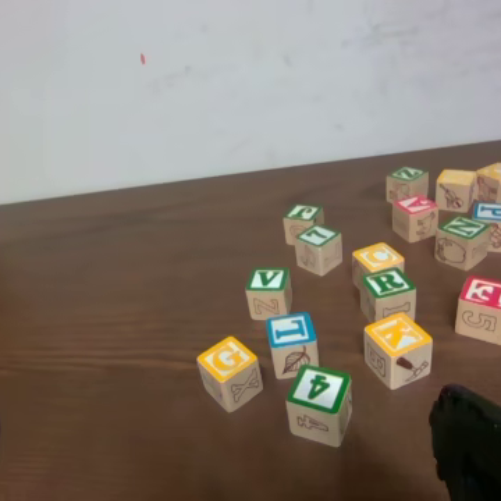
[request] Does the TCP fall short of the cube at <397, 340> after 6.5 cm along its heading?
[reply] Yes
[request] left or right of the gripper, the cube at <397, 340>?
[reply] Right
